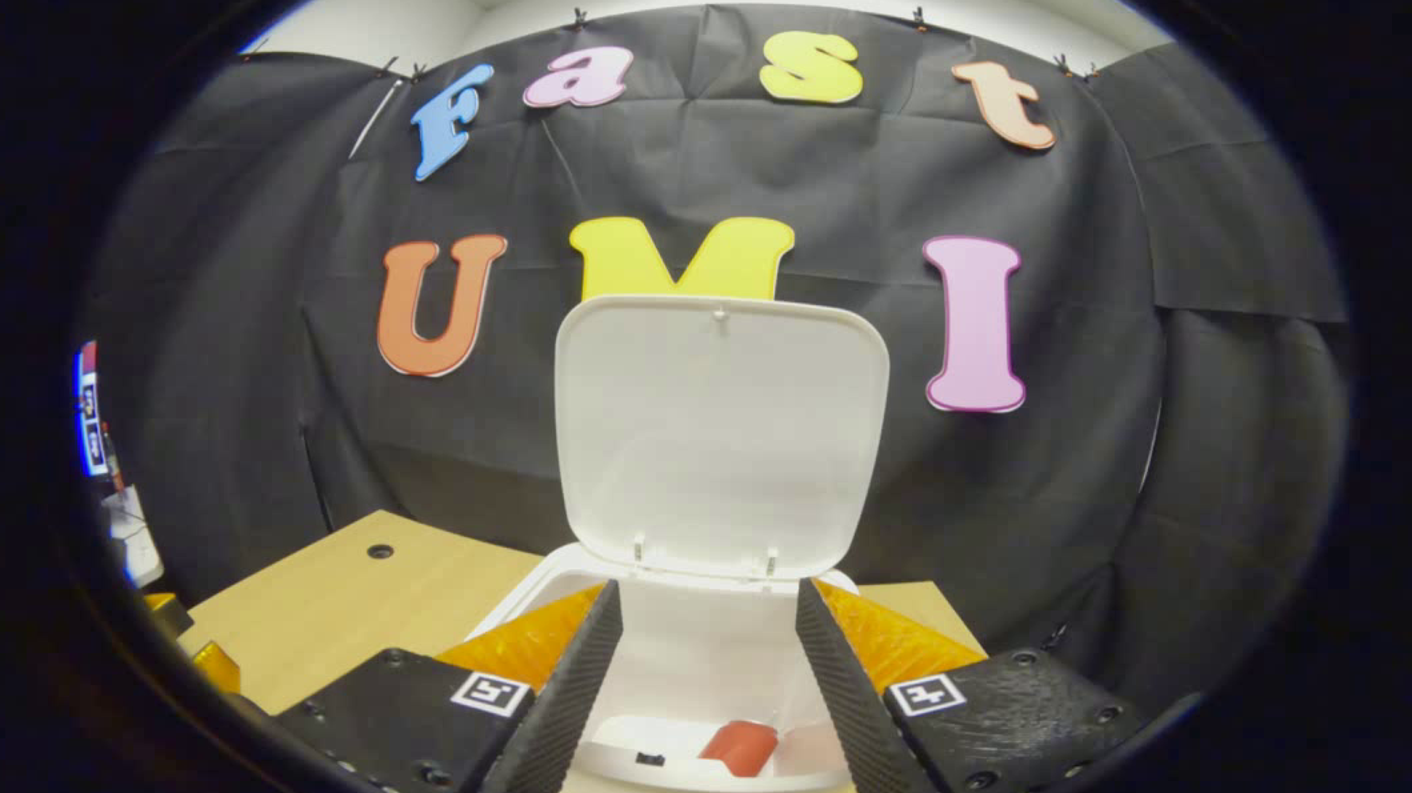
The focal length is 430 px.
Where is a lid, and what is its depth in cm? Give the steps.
Location: (718, 391)
Edges: (558, 427), (876, 446)
Apparent size = sqrt((876 - 558)^2 + (446 - 427)^2) = 319 px
Actual size: about 19.0 cm
Distance = focal length * actual size / apparent size = 430 * 19.0 / 319 = 25.6 cm
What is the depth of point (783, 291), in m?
0.604
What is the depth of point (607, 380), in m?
0.238
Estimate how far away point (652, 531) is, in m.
0.265
